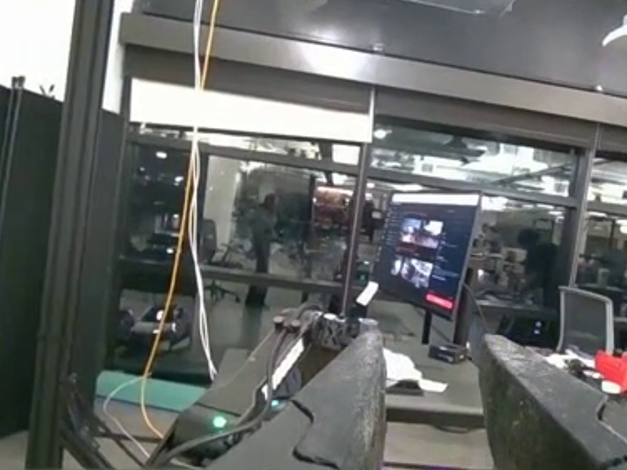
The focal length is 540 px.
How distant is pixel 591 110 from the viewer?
11.238 feet

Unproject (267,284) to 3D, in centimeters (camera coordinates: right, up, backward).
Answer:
(-28.9, -32.9, -365.0)

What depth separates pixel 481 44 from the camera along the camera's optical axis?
136.18 inches

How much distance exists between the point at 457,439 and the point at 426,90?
227.1cm

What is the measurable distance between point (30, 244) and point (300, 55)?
188.2cm

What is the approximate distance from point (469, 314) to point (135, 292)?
2.61 meters

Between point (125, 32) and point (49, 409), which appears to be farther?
point (125, 32)

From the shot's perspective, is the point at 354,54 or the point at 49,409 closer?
the point at 49,409

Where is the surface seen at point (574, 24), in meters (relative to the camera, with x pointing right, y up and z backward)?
(1.723, 1.399, -3.422)

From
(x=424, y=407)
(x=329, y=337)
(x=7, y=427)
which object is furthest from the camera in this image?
(x=7, y=427)

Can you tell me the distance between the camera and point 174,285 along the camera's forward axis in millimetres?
3673

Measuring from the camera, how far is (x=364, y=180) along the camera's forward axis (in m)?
3.58

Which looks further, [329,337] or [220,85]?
[220,85]

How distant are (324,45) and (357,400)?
3.64 metres

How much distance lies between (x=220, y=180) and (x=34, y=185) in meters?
1.18

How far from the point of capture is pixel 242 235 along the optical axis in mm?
3670

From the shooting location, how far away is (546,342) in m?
3.46

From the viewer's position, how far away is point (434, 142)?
3567 millimetres

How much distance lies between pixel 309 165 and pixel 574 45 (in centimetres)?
192.7

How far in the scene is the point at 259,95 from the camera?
3.62 metres

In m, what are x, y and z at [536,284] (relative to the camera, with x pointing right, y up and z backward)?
(1.525, -0.335, -3.526)

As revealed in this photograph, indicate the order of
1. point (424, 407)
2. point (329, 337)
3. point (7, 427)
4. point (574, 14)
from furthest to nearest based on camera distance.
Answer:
point (574, 14) > point (7, 427) > point (424, 407) > point (329, 337)

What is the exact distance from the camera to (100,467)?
30.44 inches
